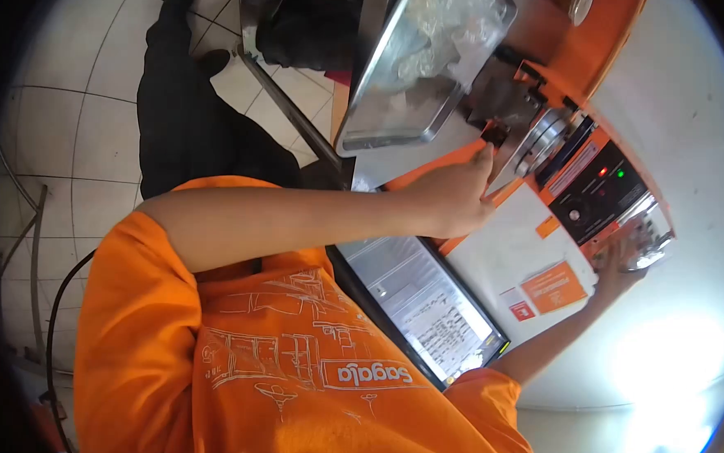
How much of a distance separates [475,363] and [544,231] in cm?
77.8

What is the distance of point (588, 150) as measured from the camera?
287 millimetres

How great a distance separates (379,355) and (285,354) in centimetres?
9.1

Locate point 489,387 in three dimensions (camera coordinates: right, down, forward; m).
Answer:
(0.185, 0.238, 0.282)

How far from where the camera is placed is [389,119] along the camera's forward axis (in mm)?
331

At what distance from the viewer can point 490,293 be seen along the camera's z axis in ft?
3.877

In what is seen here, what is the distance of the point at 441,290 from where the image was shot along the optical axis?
1345mm

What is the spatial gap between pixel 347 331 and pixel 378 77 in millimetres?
276

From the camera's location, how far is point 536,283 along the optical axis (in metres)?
0.911

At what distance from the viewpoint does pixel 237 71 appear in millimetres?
780

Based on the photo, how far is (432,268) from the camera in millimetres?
1433

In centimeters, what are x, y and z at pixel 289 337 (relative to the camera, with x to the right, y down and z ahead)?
(-6.8, 10.3, 21.2)

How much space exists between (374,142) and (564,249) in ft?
2.834

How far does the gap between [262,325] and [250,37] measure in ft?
2.941

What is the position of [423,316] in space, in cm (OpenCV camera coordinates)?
(31.4, 46.8, 122.3)

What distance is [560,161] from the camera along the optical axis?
381 mm

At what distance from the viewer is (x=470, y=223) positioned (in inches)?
8.67
